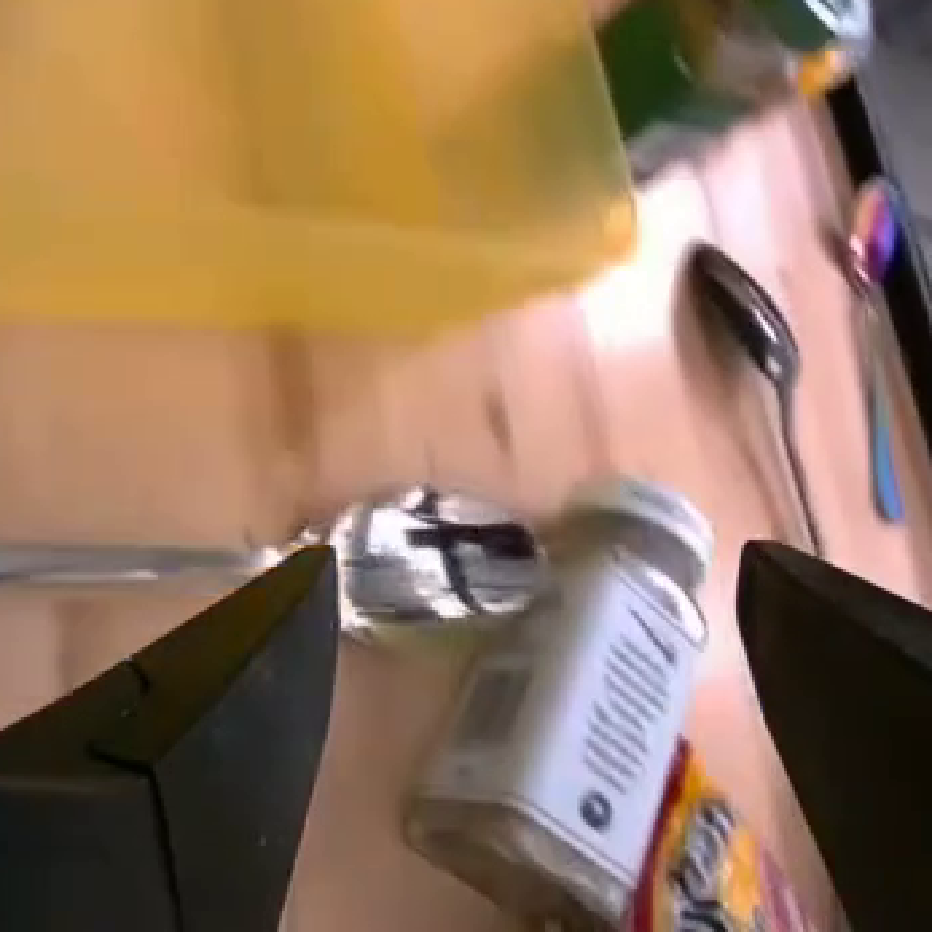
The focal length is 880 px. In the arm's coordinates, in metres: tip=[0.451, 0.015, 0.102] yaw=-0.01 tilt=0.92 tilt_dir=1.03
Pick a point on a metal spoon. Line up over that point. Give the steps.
Metal spoon: pixel (441, 560)
Going straight down, the gripper lands at: (238, 692)
Offset right in the image ≈ 0.039 m
Offset up in the image ≈ 0.031 m
Image right, in the arm's axes = (cos(yaw), sin(yaw)) = (cos(-0.01), sin(-0.01)) = (1.000, -0.010)
Image up, in the arm's axes = (-sin(yaw), cos(yaw)) = (0.010, 1.000)
Move = offset right × image right + offset up × image up = 0.039 × (1.000, -0.010) + 0.031 × (0.010, 1.000) = (0.039, 0.031) m
Target = tip + move = (0.451, 0.015) + (0.039, 0.031) = (0.490, 0.046) m
Distance to move = √(0.039² + 0.031²) = 0.050 m
Lined up before the move (within 0.02 m)? 0.050 ≥ 0.02, so no
